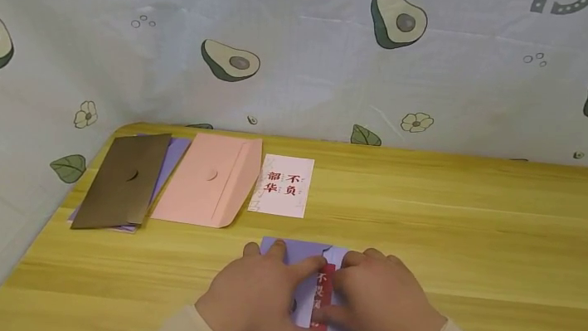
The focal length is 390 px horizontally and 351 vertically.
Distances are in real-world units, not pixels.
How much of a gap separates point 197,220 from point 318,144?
0.902ft

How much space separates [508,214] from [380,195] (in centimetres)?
21.7

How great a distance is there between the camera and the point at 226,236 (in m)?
0.609

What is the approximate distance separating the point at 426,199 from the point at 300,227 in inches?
8.88

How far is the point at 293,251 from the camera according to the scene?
0.589 metres

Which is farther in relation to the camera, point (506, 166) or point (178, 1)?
point (506, 166)

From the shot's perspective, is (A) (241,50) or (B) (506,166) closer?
(A) (241,50)

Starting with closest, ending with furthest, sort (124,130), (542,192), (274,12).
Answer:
1. (274,12)
2. (542,192)
3. (124,130)

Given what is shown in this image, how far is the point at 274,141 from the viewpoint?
2.482 feet

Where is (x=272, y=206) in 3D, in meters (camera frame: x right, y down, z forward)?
(-0.035, 0.073, 0.649)

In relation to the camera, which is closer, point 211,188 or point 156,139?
point 211,188

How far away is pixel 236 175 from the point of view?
0.687 meters

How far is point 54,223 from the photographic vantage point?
618 millimetres

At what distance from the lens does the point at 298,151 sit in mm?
740

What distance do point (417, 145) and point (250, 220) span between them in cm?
35.2

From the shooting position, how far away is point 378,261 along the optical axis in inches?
18.96

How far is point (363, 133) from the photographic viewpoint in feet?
2.408

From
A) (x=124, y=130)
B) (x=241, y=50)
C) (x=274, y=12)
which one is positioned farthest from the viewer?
(x=124, y=130)

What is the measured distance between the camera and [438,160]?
733mm

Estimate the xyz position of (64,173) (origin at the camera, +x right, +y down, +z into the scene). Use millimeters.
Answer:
(-365, 14, 638)

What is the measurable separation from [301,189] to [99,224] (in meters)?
0.321

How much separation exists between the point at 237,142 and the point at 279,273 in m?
0.340

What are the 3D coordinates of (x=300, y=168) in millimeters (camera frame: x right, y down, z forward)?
(13, 6, 712)
